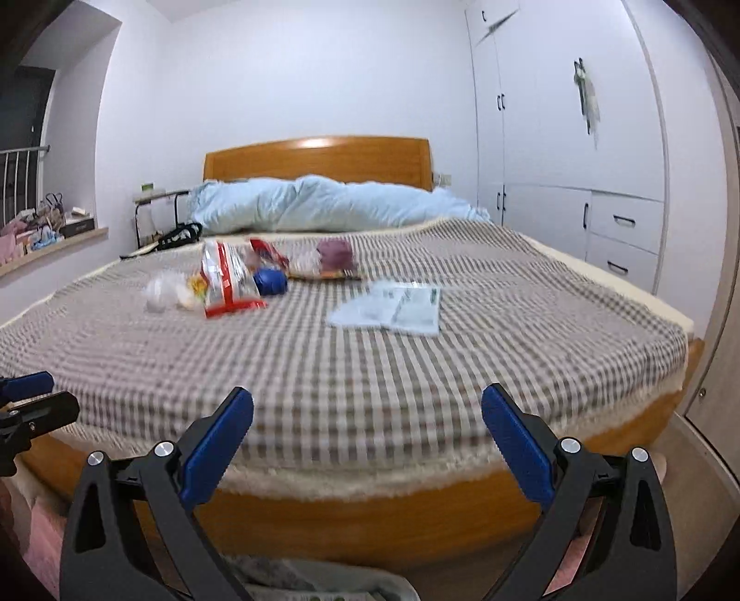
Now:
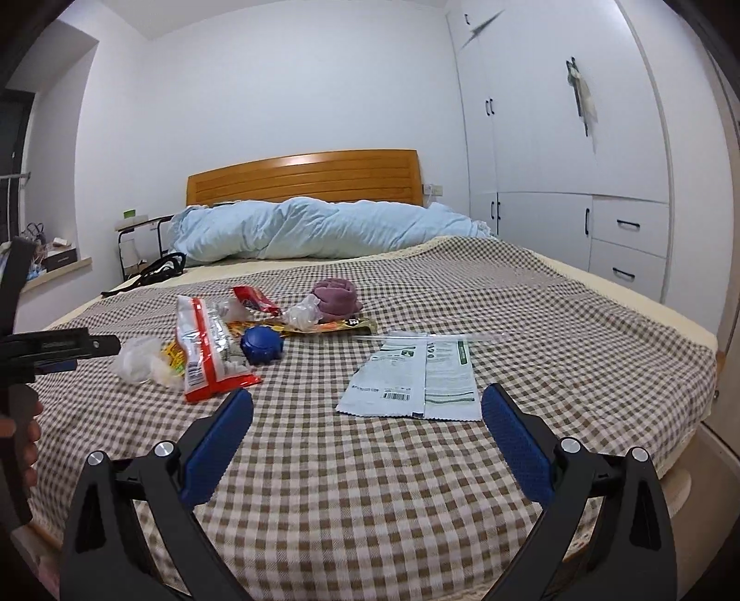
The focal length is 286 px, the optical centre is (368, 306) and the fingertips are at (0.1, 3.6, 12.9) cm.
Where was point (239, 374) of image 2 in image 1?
[251, 298]
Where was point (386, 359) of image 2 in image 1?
[370, 298]
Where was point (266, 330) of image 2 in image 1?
[275, 271]
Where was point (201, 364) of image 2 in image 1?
[221, 289]
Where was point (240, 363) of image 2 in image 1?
[252, 290]
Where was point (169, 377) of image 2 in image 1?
[191, 300]
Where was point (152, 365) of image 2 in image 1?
[178, 291]
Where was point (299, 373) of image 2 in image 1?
[298, 303]
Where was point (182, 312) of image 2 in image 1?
[208, 251]
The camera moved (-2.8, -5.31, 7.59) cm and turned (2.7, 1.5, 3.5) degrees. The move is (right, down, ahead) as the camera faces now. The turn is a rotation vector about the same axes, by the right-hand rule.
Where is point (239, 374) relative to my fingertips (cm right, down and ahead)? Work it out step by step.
Same point in image 1: (251, 298)
Lens distortion: too large to triangulate
Depth by eye ≈ 26.4 cm
Right of the camera ≈ -13.0 cm
Down from the camera ≈ 6.9 cm
From the fingertips = (right, down, depth) - fingertips = (-13.0, 6.9, 26.4) - (0.1, 3.6, 12.9) = (-13.1, 3.3, 13.5) cm
Between the fingers? no
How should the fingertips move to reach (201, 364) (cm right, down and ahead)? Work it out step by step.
Same point in image 1: (221, 289)
Lens distortion: too large to triangulate
Depth by eye ≈ 24.0 cm
Right of the camera ≈ -16.2 cm
Down from the camera ≈ 5.7 cm
From the fingertips = (right, down, depth) - fingertips = (-16.2, 5.7, 24.0) - (0.1, 3.6, 12.9) = (-16.3, 2.1, 11.1) cm
Between the fingers? no
